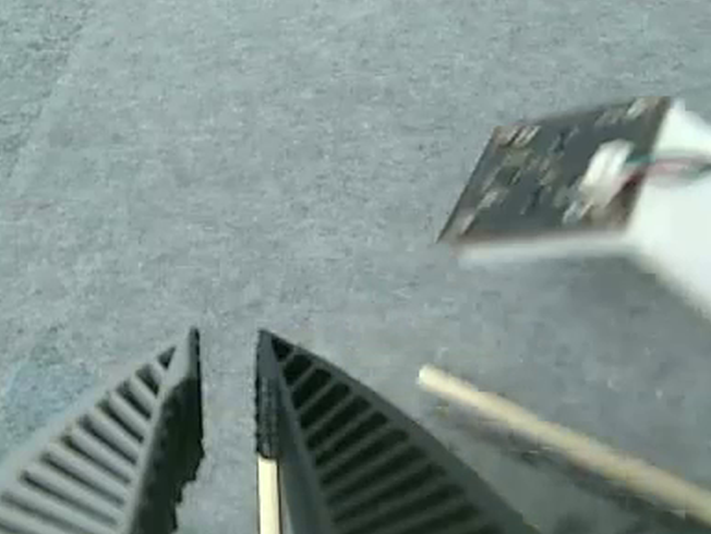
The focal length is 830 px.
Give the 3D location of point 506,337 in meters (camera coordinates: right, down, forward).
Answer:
(0.047, 0.022, 0.272)

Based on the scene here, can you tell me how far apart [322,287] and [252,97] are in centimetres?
10.5

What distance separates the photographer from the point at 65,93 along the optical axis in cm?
35.9

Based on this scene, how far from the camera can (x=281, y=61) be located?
36.0cm

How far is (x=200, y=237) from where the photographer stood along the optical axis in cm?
30.4

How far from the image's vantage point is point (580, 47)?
35.0cm

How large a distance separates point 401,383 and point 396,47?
163 millimetres

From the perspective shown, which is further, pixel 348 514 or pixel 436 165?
pixel 436 165

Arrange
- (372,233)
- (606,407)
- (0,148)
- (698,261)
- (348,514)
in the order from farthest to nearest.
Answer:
(0,148)
(372,233)
(606,407)
(698,261)
(348,514)

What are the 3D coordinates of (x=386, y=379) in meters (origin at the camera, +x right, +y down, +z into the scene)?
(0.010, 0.035, 0.265)

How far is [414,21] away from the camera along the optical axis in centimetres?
36.9

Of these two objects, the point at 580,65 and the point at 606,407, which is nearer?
the point at 606,407

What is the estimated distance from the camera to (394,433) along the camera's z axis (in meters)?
0.106

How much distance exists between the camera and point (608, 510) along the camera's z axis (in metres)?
0.238

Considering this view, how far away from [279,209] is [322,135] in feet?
0.135

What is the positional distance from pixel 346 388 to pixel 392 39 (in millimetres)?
272

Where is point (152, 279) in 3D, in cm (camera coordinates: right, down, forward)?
(-7.3, 0.5, 29.4)

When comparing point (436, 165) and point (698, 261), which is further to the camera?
point (436, 165)

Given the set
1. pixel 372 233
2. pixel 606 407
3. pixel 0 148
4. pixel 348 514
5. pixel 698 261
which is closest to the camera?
pixel 348 514

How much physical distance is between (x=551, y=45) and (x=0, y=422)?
25.8 centimetres

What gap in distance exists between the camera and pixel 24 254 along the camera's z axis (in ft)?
1.000

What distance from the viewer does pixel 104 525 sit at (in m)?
0.089

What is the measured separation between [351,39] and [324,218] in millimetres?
103
